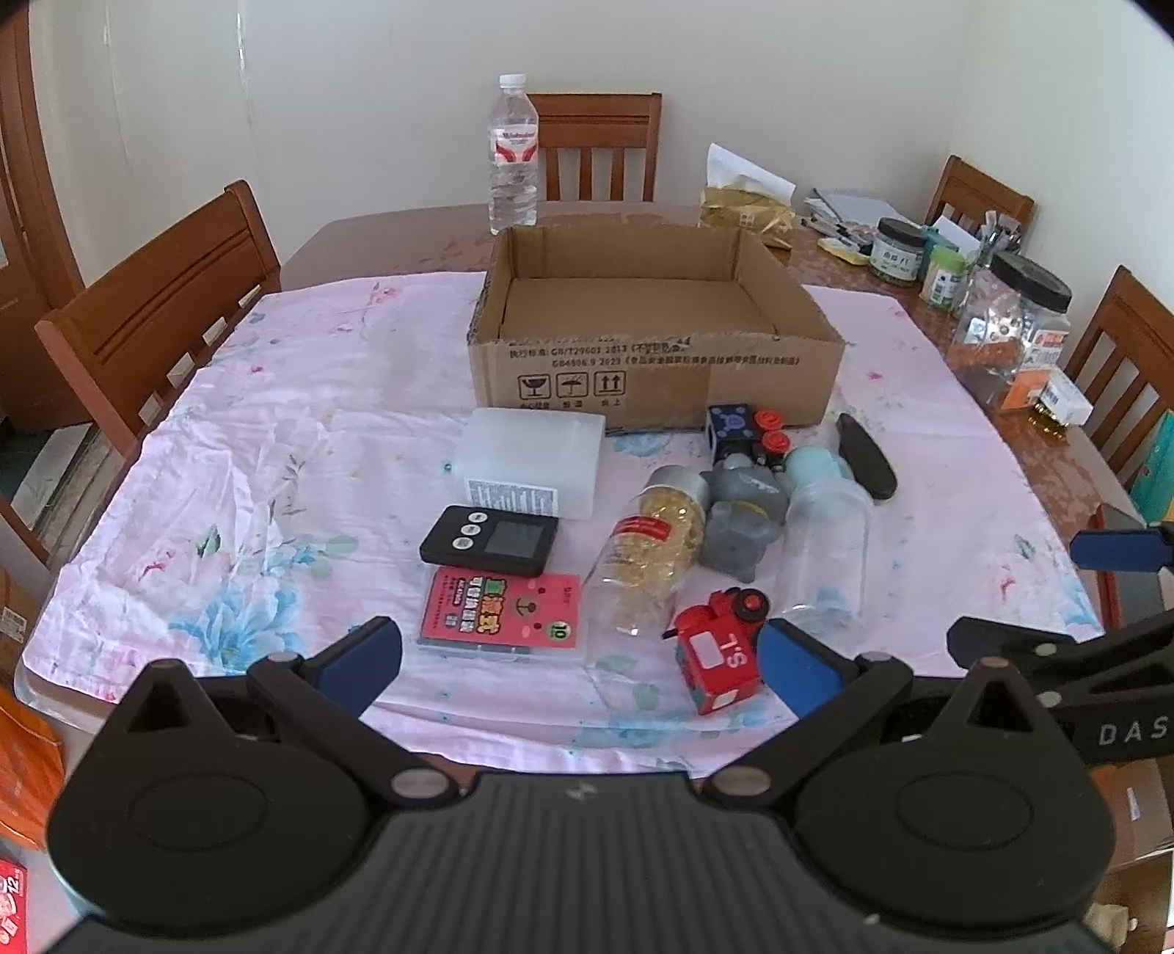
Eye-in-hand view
**Actual length of the black timer at (470,538), please. [mm] A rough figure will do.**
about 69mm

**will need to grip the frosted white container at (523,461), how wide is it
[mm] A rough figure will do.**
about 83mm

**How far is the frosted white container at (523,461) away from the black timer at (470,538), in mm? A rough figure will do.**
about 52mm

